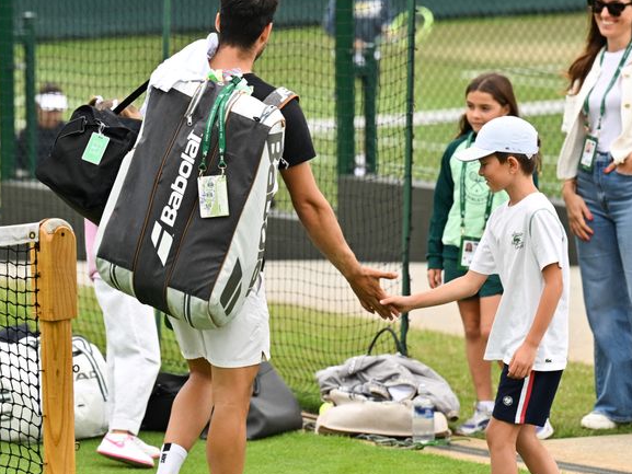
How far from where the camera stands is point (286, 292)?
23486 millimetres

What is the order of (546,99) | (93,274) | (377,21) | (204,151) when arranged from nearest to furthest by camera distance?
(204,151), (93,274), (377,21), (546,99)

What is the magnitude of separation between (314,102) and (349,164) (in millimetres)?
8173

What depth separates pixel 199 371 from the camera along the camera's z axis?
12.3m

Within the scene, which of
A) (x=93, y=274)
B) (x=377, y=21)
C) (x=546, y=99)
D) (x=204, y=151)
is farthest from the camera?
(x=546, y=99)

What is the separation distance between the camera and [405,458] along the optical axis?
15.4 m

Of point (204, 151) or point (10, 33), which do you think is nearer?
point (204, 151)

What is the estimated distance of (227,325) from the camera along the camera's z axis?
11635 millimetres

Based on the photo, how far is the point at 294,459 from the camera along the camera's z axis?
15480 millimetres

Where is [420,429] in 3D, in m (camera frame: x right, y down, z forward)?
(0.49, 0.91, 16.07)

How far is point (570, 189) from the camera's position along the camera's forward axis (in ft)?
53.2

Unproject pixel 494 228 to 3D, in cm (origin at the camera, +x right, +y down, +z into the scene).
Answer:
(64, -3, 1211)

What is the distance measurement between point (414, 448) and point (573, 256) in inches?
411

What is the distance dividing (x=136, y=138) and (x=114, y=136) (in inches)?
3.0

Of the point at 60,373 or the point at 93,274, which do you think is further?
the point at 93,274

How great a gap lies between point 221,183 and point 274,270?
1444 centimetres

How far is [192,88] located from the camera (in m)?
11.4

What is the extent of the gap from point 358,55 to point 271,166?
45.6 ft

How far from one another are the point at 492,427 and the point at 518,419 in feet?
0.57

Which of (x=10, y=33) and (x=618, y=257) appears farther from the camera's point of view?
(x=10, y=33)

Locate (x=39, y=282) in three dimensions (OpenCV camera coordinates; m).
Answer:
(-1.00, 0.17, 12.31)

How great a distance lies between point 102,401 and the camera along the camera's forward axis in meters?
16.4

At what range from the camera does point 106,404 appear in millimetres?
16383
